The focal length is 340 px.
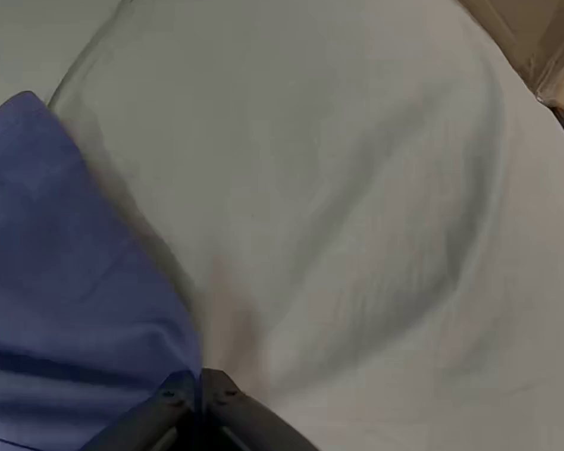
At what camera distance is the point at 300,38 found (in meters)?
0.21

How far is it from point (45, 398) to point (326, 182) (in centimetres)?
15.3

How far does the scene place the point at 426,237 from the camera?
158mm

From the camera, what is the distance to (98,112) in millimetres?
151

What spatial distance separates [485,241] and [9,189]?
0.24m

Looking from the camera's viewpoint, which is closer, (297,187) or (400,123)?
(297,187)

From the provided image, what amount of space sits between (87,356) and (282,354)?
0.246ft

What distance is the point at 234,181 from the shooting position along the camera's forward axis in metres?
0.15

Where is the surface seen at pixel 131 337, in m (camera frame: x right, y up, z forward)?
(-0.055, -0.043, 0.113)

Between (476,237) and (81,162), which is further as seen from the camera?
(476,237)

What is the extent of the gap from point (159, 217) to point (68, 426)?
9.4cm

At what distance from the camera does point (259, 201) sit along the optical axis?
14.6 centimetres

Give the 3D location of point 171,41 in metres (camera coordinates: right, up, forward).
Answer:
(-0.063, 0.116, 0.183)

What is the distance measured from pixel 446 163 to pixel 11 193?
229 millimetres

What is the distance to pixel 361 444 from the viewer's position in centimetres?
11.3

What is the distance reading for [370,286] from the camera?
5.53 inches

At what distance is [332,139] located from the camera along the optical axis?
17.0cm

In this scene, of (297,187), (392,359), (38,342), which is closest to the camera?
(38,342)

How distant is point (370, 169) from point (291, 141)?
1.64 inches

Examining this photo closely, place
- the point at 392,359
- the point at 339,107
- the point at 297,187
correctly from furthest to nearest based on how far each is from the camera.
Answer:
the point at 339,107 → the point at 297,187 → the point at 392,359

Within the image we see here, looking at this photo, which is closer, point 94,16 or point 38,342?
point 38,342

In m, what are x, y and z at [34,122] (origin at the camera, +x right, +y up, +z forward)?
(-0.124, 0.056, 0.136)

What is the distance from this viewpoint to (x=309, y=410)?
0.12 m
